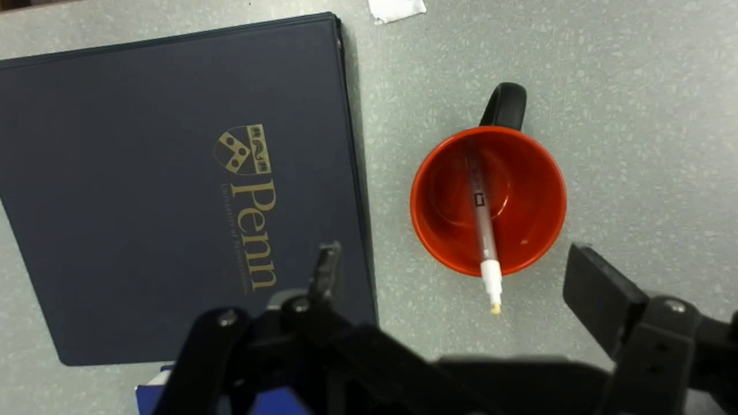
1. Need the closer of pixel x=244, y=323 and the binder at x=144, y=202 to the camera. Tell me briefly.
Closer: pixel x=244, y=323
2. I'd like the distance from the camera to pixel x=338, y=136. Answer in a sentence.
It's roughly 30.8 cm from the lens.
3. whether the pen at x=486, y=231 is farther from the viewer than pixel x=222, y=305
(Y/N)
N.
